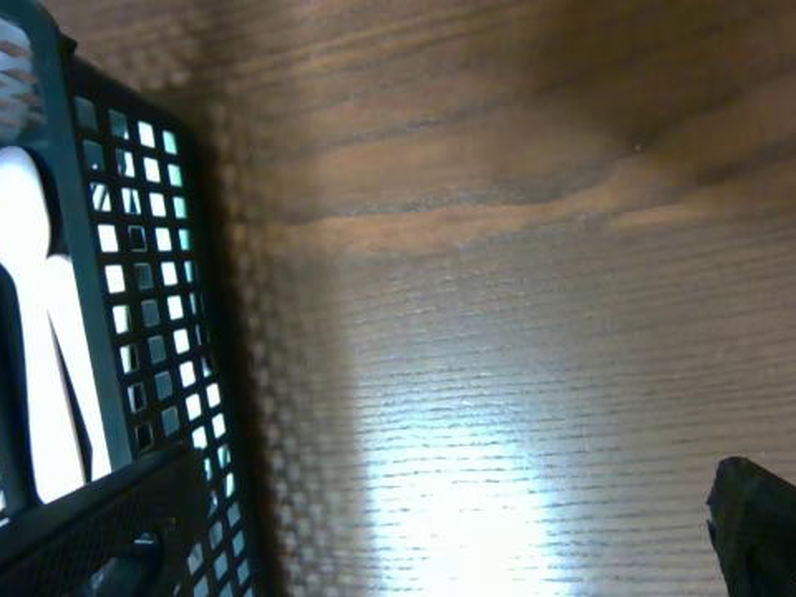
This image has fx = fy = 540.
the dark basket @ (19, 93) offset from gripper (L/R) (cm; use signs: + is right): -15.6
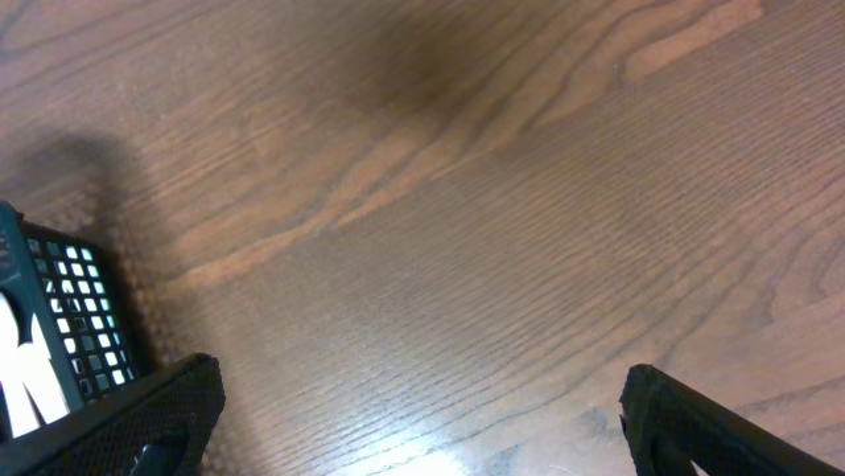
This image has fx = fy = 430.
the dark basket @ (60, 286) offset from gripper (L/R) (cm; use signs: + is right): -21.0
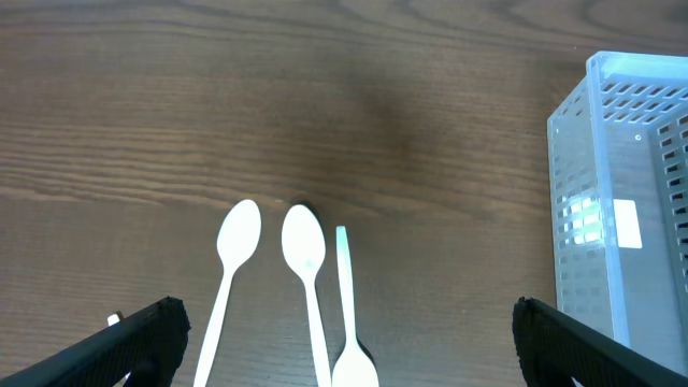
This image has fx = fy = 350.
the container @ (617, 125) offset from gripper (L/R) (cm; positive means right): +27.1
